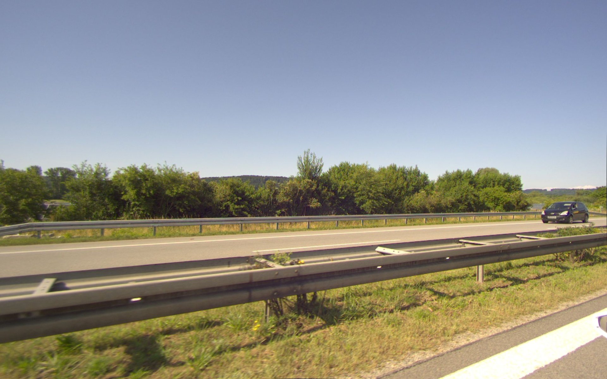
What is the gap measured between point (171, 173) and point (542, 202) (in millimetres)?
62692

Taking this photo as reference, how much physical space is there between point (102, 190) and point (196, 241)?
525 inches

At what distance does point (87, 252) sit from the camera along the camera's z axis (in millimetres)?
8855

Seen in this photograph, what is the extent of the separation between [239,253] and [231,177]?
60.7 feet

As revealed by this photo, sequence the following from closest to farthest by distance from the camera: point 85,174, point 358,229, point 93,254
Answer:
point 93,254 < point 358,229 < point 85,174

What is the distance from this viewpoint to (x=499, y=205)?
44074 mm

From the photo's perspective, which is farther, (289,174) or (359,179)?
(359,179)

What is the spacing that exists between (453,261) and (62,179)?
934 inches

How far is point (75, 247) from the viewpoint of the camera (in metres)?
10.0

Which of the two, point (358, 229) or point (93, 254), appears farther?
point (358, 229)

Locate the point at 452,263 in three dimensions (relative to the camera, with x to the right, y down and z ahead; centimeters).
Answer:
(217, 102, 461)

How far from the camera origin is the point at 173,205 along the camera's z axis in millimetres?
23926

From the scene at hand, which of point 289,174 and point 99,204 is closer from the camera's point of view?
point 99,204

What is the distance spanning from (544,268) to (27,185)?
26.4 metres

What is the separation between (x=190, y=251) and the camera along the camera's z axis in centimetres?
891

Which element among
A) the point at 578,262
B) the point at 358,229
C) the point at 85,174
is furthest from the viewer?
the point at 85,174

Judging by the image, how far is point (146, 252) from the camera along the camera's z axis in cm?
885

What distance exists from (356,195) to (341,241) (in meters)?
20.4

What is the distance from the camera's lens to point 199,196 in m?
24.7

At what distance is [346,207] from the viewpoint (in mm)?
33456

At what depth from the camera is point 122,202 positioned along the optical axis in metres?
21.8

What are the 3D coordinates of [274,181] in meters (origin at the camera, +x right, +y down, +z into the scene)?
(-2.70, -0.85, 26.59)

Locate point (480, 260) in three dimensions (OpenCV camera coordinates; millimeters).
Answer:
(2728, 1037, 4876)
